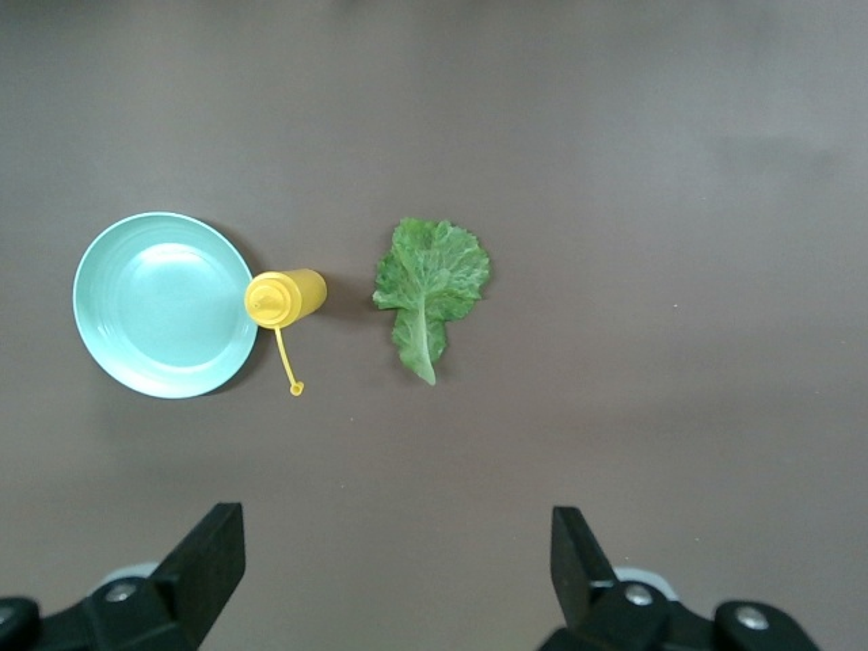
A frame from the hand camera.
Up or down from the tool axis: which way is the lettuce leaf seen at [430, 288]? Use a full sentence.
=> In the gripper's own frame, pointing straight at the lettuce leaf seen at [430, 288] requires the gripper to move up.
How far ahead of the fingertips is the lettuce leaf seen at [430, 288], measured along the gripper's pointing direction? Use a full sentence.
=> The along-axis distance from the fingertips to the lettuce leaf seen at [430, 288] works out to 0.396 metres.
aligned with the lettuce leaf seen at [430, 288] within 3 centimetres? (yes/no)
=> No
